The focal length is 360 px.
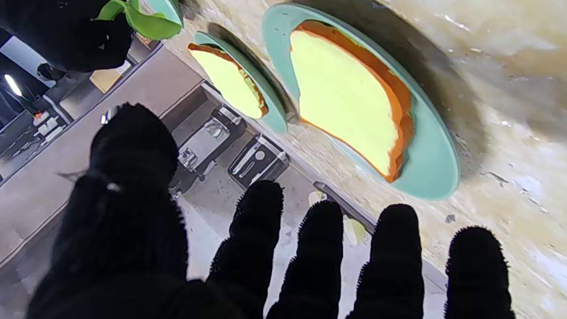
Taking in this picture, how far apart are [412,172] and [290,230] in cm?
41.3

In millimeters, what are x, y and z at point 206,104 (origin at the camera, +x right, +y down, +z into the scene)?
(-180, -128, 831)

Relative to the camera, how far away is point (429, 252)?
48.0 cm

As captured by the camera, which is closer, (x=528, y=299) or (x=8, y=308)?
(x=528, y=299)

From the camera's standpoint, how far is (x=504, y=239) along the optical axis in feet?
0.908

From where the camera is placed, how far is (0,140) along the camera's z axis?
0.929 metres

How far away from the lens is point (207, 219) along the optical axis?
72.0 cm

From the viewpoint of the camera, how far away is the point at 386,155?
270 mm

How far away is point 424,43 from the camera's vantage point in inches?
6.99

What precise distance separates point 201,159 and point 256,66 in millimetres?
390

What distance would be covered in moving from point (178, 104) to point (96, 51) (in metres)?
0.463

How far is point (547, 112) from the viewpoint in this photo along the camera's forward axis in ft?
0.496

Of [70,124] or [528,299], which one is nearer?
[528,299]

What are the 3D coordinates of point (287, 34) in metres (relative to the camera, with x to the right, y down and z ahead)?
(0.003, -0.091, 0.260)

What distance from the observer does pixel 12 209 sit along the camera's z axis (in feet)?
2.715

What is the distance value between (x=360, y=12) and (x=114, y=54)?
34.3cm

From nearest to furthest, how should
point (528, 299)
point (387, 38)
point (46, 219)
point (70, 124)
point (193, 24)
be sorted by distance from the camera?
point (387, 38) → point (528, 299) → point (193, 24) → point (46, 219) → point (70, 124)

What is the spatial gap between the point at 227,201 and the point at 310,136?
0.301 m

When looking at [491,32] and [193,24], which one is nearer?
[491,32]

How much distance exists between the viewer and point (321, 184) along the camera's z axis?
26.40 inches

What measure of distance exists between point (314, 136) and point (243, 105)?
0.136 m

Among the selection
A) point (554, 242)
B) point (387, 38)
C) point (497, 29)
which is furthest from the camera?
point (554, 242)

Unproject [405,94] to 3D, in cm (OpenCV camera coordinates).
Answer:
(7.0, -3.7, 20.6)
